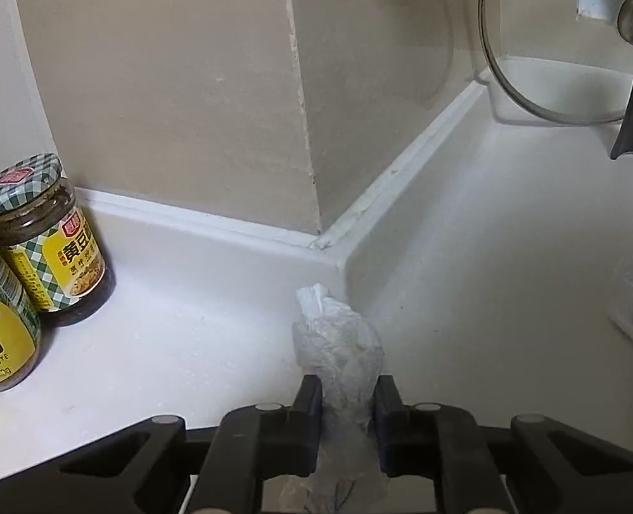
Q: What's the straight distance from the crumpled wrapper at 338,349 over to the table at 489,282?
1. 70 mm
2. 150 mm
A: 2.
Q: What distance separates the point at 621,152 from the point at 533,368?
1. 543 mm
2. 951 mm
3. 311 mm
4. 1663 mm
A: 3.
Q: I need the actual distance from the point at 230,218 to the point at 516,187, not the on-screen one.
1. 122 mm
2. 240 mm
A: 2.
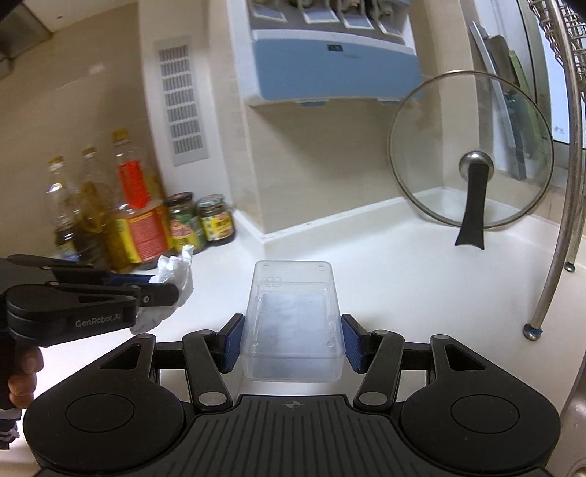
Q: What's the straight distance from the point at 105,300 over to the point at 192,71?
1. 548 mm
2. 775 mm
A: 1.
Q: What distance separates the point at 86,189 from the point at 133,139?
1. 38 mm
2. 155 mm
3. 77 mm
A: 2.
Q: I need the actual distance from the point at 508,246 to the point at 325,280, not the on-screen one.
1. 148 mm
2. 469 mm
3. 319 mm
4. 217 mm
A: 2.
